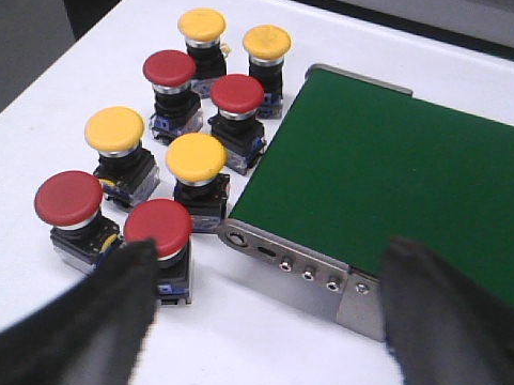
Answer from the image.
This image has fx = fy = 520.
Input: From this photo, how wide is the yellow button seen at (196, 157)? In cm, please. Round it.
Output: around 4 centimetres
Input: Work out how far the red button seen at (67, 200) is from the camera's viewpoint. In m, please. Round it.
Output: around 0.31 metres
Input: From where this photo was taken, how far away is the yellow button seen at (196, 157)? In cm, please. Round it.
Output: around 33 centimetres
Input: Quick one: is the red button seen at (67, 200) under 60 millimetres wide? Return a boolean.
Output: true
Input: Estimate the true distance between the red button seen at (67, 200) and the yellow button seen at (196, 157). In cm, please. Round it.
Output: around 8 centimetres
